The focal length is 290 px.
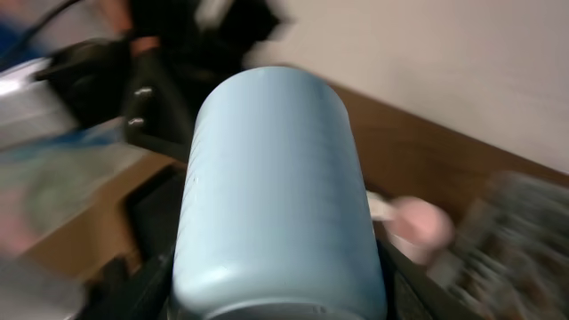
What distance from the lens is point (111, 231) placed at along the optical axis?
2.461 ft

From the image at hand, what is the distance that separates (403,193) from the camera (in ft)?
1.821

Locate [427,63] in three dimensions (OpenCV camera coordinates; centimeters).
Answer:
(28.7, -18.7, 56.6)

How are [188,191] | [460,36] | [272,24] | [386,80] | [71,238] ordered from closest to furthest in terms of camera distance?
[188,191]
[272,24]
[460,36]
[386,80]
[71,238]

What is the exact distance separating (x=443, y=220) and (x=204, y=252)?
1.403 ft

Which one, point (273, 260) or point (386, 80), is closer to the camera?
point (273, 260)

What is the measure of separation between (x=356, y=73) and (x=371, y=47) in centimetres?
10.8

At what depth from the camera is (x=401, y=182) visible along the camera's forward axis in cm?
57.3

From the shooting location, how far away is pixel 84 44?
0.257 meters

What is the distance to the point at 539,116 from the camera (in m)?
0.454

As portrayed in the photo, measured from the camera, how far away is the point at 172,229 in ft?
2.244

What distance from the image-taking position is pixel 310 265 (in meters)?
0.068

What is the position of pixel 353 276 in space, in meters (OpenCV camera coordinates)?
(0.018, 0.029, 0.070)

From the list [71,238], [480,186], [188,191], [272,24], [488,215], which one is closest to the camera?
[188,191]

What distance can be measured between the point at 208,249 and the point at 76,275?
909 millimetres

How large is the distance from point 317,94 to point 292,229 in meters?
0.055

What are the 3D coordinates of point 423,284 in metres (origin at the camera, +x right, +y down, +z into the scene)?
(0.037, 0.033, 0.075)

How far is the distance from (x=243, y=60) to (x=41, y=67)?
16.4cm

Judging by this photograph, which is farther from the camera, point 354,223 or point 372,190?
point 372,190

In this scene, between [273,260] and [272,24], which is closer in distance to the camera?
[273,260]

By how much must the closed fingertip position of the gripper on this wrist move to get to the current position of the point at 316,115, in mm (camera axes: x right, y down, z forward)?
(12, -50, 5)

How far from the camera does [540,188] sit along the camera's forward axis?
0.395 metres

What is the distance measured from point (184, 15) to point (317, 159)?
8.63 inches

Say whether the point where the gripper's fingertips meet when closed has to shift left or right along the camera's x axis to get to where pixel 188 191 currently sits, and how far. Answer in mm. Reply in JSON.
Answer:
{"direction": "left", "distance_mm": 30}

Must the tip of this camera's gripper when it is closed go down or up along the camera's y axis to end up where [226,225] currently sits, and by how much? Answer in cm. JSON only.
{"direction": "up", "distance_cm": 1.8}

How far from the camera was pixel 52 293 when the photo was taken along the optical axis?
399 mm

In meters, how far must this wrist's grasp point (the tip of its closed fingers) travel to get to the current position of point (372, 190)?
0.521
